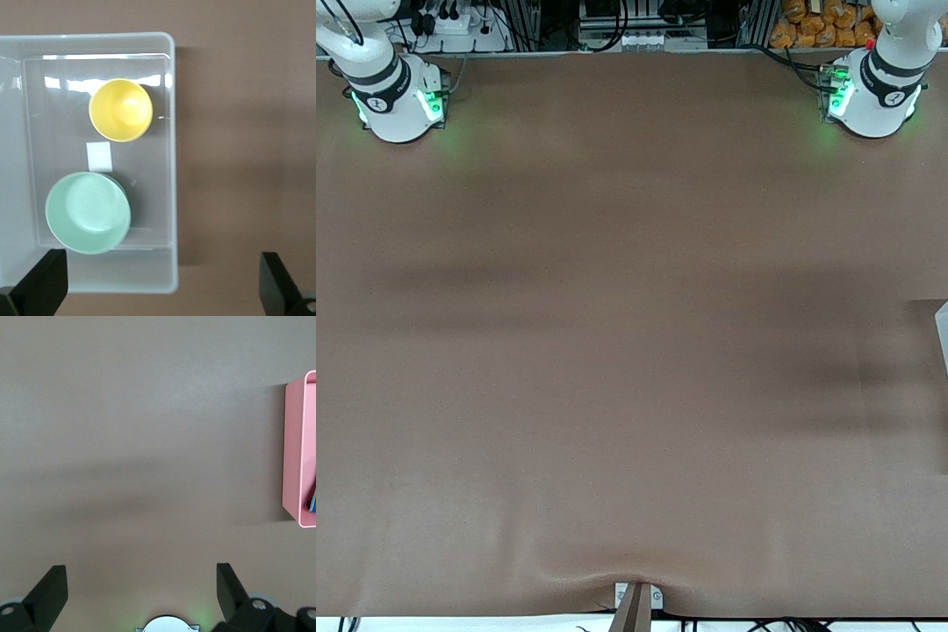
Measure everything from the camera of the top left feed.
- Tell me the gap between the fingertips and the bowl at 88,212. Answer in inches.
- about 14.7 inches
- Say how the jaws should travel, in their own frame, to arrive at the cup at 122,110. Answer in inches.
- left: 3.2 inches / up: 3.4 inches / forward: 12.5 inches
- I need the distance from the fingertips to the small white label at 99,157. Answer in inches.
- about 14.0 inches
